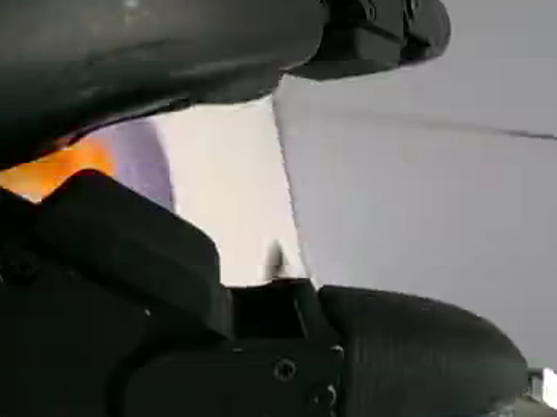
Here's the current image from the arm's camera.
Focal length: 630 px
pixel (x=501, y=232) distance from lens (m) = 0.59
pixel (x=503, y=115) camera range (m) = 0.50
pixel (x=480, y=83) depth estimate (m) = 0.49
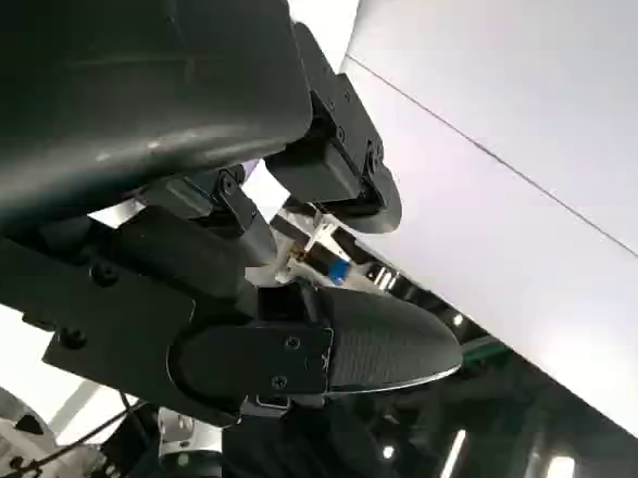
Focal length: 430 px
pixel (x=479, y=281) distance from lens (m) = 0.75
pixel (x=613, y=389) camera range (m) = 0.76
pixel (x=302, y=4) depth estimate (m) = 0.38
